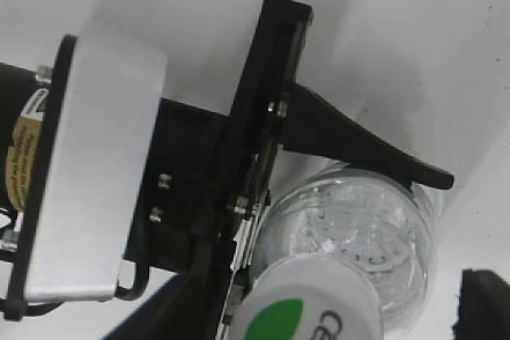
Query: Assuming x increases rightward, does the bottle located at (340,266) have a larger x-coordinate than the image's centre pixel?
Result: yes
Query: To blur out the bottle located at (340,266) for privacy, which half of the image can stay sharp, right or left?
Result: left
